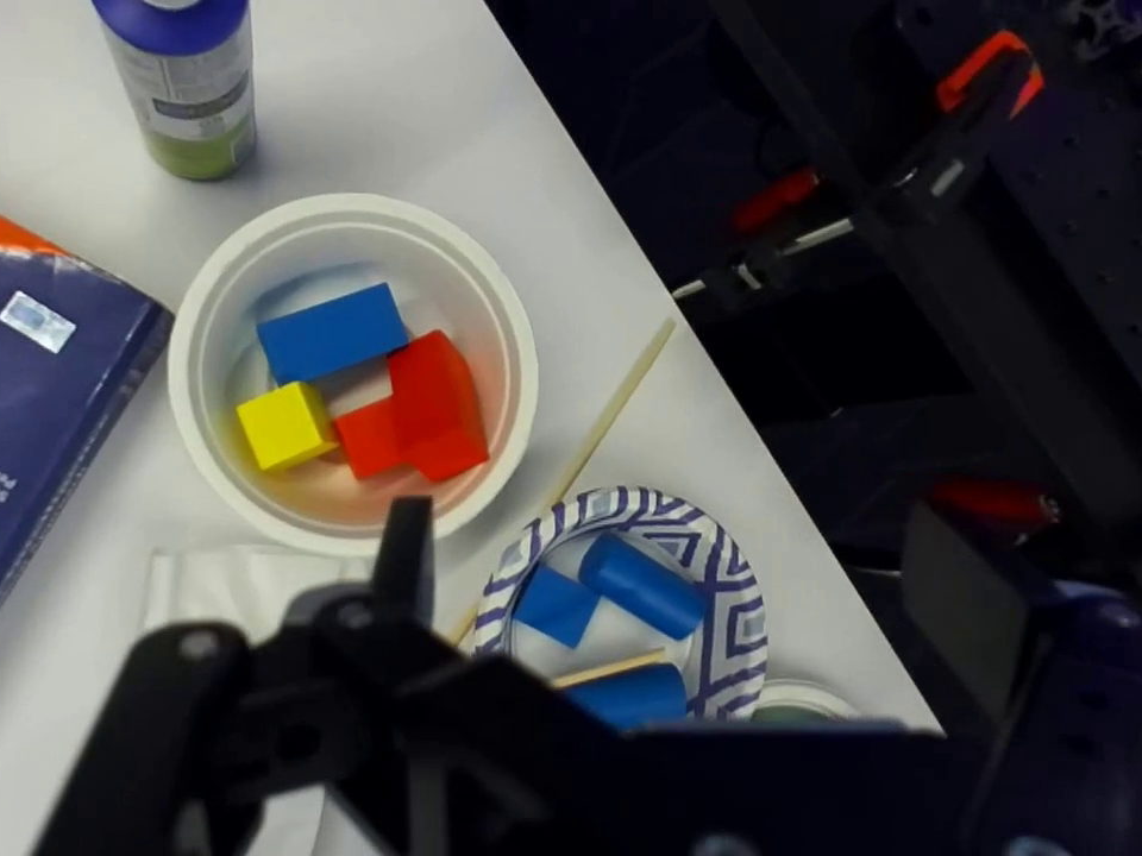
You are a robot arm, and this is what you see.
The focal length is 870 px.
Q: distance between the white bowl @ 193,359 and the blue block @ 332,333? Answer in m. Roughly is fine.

0.06 m.

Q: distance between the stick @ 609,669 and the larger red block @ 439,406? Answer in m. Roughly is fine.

0.16 m.

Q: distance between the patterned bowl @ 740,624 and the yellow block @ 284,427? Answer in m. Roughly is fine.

0.24 m.

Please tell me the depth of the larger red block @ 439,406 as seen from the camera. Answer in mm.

384 mm.

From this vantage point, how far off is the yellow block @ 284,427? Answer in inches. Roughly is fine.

15 in.

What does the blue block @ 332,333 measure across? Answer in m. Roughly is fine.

0.03 m.

